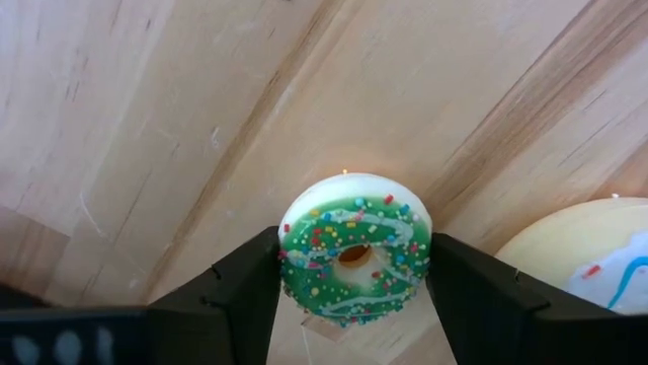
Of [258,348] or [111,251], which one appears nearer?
[258,348]

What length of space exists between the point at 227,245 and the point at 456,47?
0.308ft

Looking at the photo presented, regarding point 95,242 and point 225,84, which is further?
point 95,242

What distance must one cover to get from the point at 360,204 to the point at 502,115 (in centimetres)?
5.0

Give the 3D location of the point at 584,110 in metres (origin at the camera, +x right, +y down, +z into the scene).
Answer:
(0.075, -0.022, 0.094)

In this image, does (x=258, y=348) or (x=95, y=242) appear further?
(x=95, y=242)

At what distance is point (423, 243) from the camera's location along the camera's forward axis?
0.303 ft

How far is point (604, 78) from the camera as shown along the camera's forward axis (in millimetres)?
91

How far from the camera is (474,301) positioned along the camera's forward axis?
0.249ft

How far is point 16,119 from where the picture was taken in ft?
0.310

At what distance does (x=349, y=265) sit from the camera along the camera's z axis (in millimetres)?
101

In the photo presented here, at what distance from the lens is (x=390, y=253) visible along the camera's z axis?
9.2cm

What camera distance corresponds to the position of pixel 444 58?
8.9cm

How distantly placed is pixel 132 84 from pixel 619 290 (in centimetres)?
14.3

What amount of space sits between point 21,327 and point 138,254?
8.9 centimetres

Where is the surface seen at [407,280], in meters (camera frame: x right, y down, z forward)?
(0.024, 0.028, 0.096)

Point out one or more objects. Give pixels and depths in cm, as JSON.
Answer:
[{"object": "tiny green sprinkled donut", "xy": [353, 261], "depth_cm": 10.2}]

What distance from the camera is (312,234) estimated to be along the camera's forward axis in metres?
0.089
